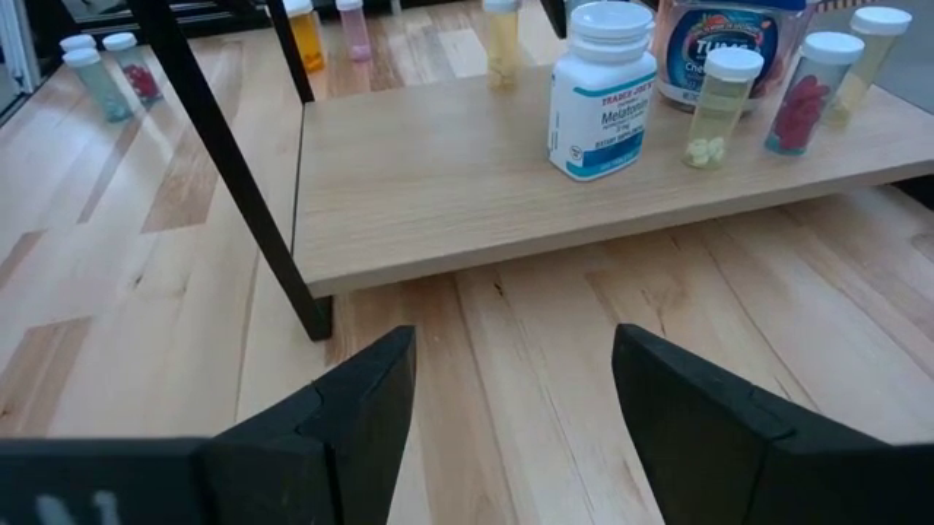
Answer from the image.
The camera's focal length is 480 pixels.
what in-plane offset gets the end effector aligned with the white bottle at (604, 72) in the wrist cam view
[inches]
2.0 in right / 2.5 in up

By how much should the gripper move forward to bring its tips level with the white bottle at (604, 72)? [inches]
6.1 in

